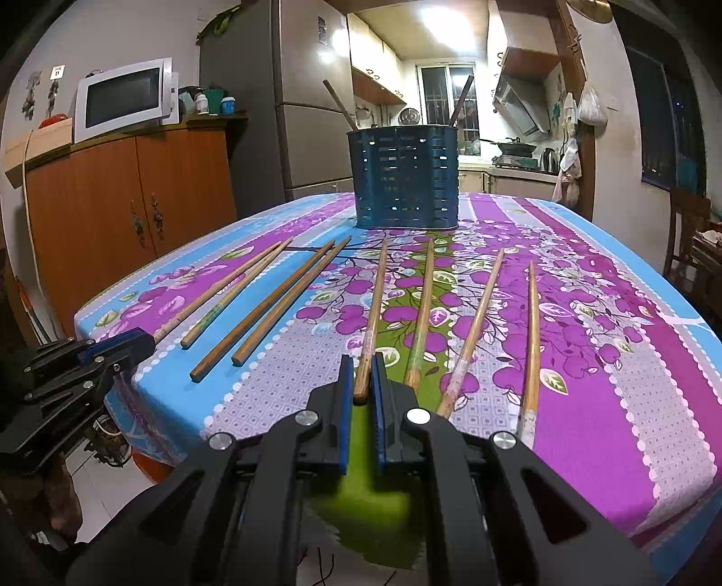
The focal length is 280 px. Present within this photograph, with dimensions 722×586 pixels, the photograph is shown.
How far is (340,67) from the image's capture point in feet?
3.425

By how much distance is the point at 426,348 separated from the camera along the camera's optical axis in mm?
147

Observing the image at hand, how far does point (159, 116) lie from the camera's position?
1.823 feet

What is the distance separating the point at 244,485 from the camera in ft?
0.197

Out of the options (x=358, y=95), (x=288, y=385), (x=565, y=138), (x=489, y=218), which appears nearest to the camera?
(x=288, y=385)

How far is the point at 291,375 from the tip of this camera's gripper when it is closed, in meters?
0.039

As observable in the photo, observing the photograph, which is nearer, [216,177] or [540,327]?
[540,327]

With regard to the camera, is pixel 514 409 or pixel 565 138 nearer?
pixel 514 409

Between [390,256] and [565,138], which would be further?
[565,138]

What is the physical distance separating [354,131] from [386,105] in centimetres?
352.7

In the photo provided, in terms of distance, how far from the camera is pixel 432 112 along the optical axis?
9.851ft

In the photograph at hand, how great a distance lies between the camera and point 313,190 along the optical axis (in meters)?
1.086

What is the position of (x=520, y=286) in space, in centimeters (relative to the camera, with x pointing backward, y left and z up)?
(-19.8, -12.8, 0.9)

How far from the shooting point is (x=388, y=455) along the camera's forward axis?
0.221ft

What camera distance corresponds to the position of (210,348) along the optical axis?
161 mm

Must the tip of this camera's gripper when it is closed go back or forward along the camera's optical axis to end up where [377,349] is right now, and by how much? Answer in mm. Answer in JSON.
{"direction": "forward", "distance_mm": 21}

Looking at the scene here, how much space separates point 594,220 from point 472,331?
62.17 inches

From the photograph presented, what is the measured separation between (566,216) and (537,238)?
258mm

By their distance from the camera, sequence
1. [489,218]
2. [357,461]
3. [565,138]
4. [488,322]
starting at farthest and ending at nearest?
1. [565,138]
2. [489,218]
3. [488,322]
4. [357,461]

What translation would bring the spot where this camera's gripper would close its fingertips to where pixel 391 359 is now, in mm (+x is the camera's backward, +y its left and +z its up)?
(-13, -14, 5)

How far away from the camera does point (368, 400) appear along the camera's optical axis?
119mm

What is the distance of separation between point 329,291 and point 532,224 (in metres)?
0.358

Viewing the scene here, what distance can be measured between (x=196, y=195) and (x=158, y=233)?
0.698 feet

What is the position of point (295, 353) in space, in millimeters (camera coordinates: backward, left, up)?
(-152, 38, -31)

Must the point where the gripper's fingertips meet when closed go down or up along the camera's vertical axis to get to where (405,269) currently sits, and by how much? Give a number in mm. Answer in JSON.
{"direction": "up", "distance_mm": 62}

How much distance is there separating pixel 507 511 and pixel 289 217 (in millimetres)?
561

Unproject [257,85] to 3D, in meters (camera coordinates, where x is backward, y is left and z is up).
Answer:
(-0.830, 0.430, 0.874)
